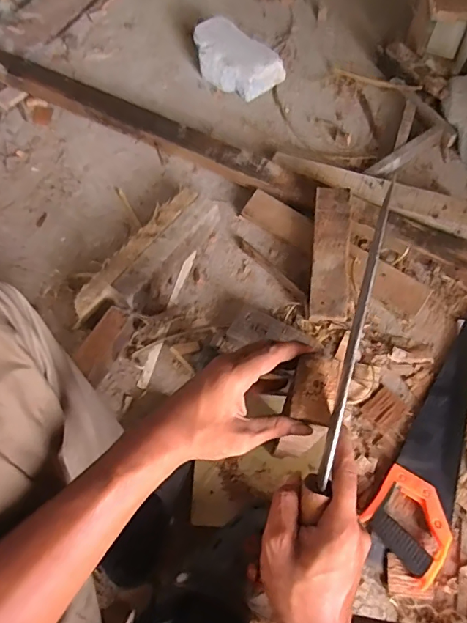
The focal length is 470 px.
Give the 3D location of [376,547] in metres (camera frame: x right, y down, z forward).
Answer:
(0.212, 0.349, 0.689)

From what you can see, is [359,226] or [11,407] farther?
[359,226]

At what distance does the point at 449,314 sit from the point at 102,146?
2.540 feet

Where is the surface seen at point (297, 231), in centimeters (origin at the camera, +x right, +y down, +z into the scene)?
(11.5, -14.4, 83.9)

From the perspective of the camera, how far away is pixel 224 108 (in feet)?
3.397

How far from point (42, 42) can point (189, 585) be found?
1.170 meters

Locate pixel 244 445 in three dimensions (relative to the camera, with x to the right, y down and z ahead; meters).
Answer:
(0.009, 0.107, 0.372)

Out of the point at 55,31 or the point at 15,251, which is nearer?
the point at 15,251

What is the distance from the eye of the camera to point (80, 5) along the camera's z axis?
1158 millimetres

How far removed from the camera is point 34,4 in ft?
3.756

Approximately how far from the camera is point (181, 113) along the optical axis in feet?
3.387

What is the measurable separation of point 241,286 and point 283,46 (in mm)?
633

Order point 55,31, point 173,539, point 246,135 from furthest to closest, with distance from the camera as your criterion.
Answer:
point 55,31, point 246,135, point 173,539

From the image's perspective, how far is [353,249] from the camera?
83.1 cm

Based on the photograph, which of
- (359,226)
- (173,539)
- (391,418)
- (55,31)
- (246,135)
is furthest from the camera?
(55,31)

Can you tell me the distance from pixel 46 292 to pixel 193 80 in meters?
0.594

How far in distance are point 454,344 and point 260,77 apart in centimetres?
67.9

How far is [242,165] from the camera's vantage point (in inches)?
35.58

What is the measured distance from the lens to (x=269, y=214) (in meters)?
0.867

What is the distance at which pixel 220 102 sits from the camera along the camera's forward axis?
1040mm

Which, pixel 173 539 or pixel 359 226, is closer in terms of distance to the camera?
pixel 173 539

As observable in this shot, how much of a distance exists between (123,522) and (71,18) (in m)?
1.210

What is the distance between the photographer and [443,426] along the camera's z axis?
2.433ft
